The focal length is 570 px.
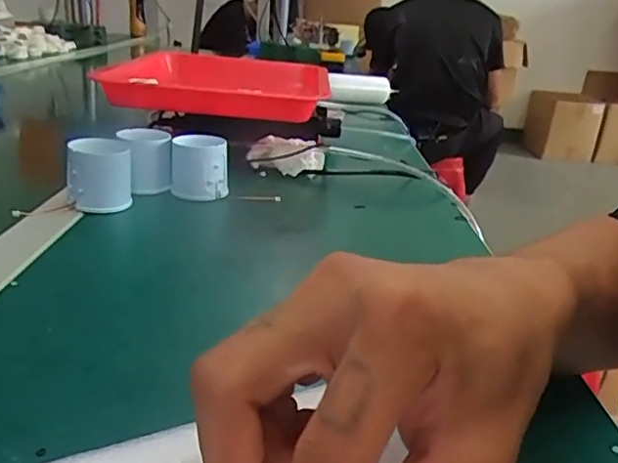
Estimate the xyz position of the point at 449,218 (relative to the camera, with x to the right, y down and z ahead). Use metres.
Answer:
(0.149, -0.014, 0.605)

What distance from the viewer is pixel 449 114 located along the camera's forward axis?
1.790 m

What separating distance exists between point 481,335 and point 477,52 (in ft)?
5.796

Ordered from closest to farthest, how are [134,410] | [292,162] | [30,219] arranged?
[134,410] → [30,219] → [292,162]

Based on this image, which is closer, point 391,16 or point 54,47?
point 54,47

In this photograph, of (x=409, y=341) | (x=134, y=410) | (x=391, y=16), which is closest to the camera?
(x=409, y=341)

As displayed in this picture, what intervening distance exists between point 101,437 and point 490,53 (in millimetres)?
1797

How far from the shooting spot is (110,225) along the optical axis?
481 millimetres

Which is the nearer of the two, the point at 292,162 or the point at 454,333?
the point at 454,333

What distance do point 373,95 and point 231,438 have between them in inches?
42.51

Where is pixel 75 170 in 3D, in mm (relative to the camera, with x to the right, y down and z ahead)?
(-194, -51, 471)

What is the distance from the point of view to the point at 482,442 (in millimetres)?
154

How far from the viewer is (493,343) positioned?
15.5 cm

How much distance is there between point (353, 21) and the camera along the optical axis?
8.349 feet

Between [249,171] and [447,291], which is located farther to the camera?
[249,171]

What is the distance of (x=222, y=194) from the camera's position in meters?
0.541

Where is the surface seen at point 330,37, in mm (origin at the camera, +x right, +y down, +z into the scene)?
(73, -673, 1970)

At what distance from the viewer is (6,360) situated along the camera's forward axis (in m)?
0.284

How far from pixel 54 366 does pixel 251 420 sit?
0.179 m

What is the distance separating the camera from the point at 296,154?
0.609 meters

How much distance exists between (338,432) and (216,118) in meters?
0.507

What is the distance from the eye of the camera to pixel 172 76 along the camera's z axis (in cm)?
86.2

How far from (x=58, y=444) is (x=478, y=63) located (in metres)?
1.718
